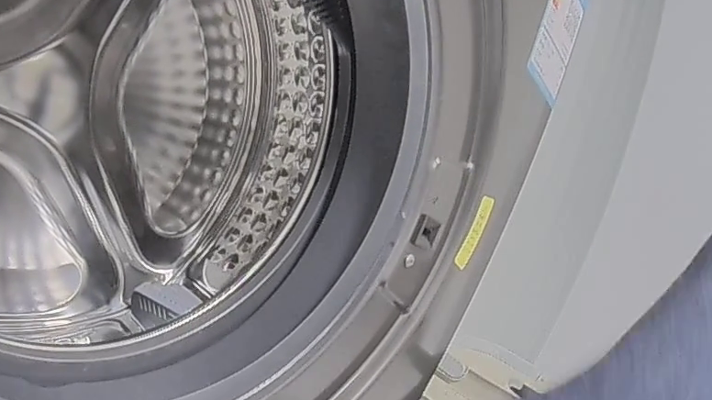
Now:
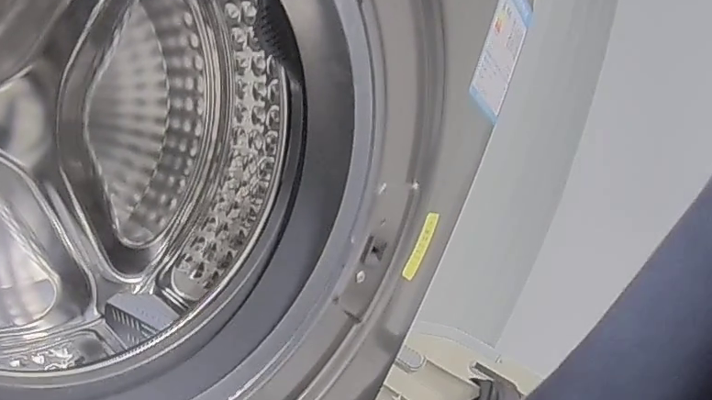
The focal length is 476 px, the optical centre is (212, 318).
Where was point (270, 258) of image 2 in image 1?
[311, 237]
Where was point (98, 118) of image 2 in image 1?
[134, 103]
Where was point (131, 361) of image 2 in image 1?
[155, 341]
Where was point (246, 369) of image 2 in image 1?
[282, 353]
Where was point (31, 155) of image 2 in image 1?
[63, 132]
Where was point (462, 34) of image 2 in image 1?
[519, 4]
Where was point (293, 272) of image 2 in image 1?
[337, 250]
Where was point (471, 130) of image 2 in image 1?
[527, 112]
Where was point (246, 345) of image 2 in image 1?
[283, 327]
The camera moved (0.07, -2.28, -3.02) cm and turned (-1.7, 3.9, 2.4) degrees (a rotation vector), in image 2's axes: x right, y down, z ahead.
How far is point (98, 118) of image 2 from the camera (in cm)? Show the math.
Same point in image 1: (134, 103)
Lens distortion: too large to triangulate
Depth by eye ≈ 47.2 cm
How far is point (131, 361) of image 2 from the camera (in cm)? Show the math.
Same point in image 1: (155, 341)
Lens distortion: small
Corrected for the turn = (155, 341) rotated by (1.7, -3.9, -2.4) degrees = (123, 330)
Disparity in y = 330 − 361 = -31 px
Pixels from centre = 330 − 318 = 12 px
Depth = (focal length × move down − pixels from centre × move ahead) / disparity = (476 × (-2.28) − 12 × (-3.02)) / (-31) = (-1085.28 − (-36.24)) / (-31) = -1049.04 / (-31) = 33.8 cm
